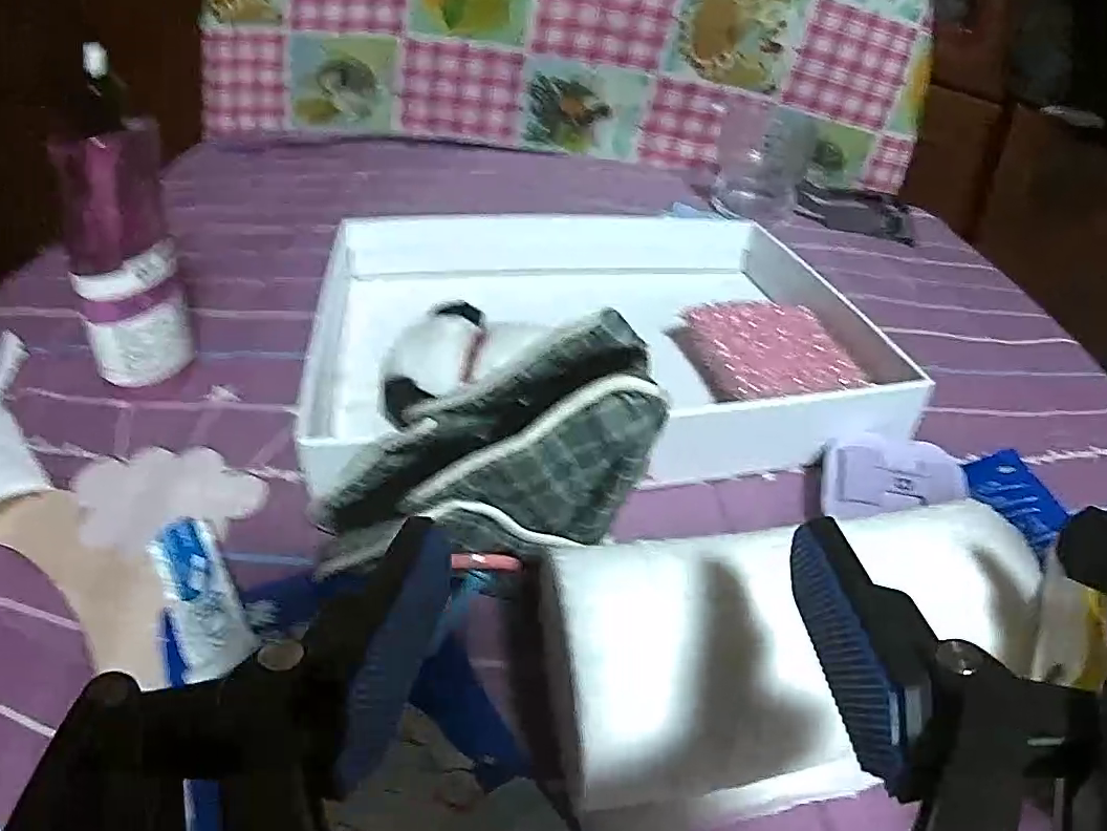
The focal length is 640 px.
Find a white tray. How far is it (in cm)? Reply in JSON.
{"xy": [529, 269], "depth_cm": 39.6}
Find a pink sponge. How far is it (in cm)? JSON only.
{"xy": [757, 349], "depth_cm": 30.7}
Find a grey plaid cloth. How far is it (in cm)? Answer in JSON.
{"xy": [529, 459], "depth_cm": 15.2}
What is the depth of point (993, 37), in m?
0.568
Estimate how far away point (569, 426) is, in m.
0.149
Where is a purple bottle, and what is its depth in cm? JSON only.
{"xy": [122, 255], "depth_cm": 21.8}
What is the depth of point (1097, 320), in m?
0.790
